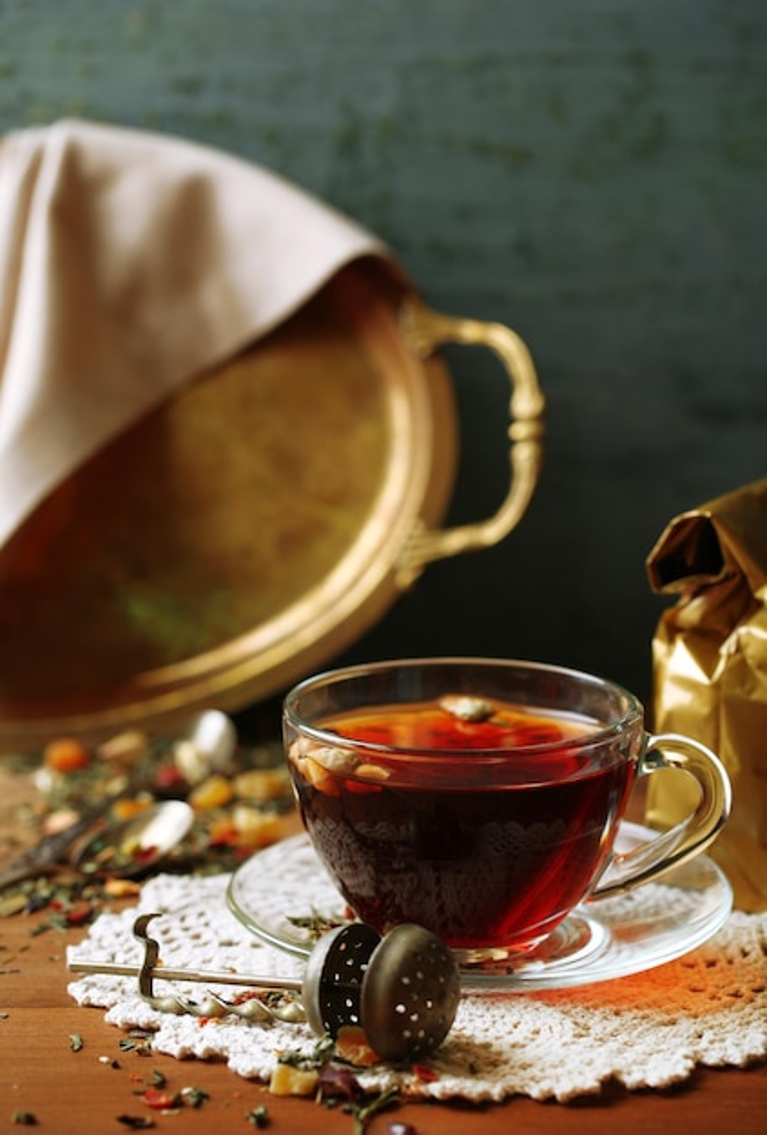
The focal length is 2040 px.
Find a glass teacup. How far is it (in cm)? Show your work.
Location: (483, 793)
Opposite edges: (291, 771), (726, 818)
Apparent span = sqrt((726 - 291)^2 + (818 - 771)^2) = 438 px
Physical span: about 11.7 cm
Depth = focal length * physical span / apparent span = 2040 * 11.7 / 438 = 54.5 cm
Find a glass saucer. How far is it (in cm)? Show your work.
Location: (553, 965)
Opposite edges: (227, 900), (717, 929)
Apparent span = sqrt((717 - 227)^2 + (929 - 900)^2) = 491 px
Physical span: about 13.7 cm
Depth = focal length * physical span / apparent span = 2040 * 13.7 / 491 = 56.9 cm
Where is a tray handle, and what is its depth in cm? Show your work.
Location: (517, 432)
Opposite edges: (474, 548), (485, 323)
Apparent span = sqrt((485 - 474)^2 + (548 - 323)^2) = 225 px
Physical span: about 9.1 cm
Depth = focal length * physical span / apparent span = 2040 * 9.1 / 225 = 82.5 cm
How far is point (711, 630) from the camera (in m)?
0.62
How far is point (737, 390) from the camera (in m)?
0.93
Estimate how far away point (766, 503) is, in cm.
61.7
